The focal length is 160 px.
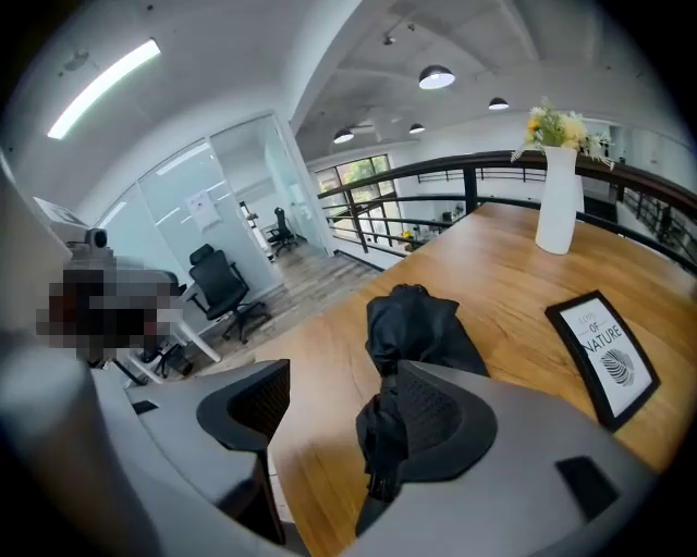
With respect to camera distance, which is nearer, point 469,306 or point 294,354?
point 469,306

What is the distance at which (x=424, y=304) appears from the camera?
0.191 meters

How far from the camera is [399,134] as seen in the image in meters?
4.692

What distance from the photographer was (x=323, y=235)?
7.992 ft

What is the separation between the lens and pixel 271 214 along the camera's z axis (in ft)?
13.699

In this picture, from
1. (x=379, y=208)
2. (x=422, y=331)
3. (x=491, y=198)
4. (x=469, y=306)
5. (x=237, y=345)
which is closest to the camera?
(x=422, y=331)

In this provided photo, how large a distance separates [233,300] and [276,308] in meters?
0.555

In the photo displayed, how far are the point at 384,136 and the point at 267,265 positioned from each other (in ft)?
15.989

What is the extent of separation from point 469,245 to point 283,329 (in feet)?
5.225

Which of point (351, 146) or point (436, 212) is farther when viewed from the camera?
point (436, 212)

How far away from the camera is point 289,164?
2.037m

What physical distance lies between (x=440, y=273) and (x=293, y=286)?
2.116 meters

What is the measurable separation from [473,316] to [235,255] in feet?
8.066

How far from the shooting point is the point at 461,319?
0.224 meters

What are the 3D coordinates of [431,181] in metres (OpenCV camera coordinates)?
(3.585, -4.216, 6.061)

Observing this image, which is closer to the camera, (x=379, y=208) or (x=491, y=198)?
(x=491, y=198)

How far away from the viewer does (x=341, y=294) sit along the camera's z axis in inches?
66.77

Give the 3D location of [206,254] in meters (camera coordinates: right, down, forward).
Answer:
(-1.771, -0.307, 1.666)

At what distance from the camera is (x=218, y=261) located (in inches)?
65.59

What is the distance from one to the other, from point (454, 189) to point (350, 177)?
4.150m

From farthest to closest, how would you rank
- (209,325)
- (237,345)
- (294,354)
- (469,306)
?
(209,325), (237,345), (294,354), (469,306)

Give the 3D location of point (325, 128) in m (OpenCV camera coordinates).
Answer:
(-0.650, -4.138, 3.594)

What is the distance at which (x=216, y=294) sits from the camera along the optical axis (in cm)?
159.3
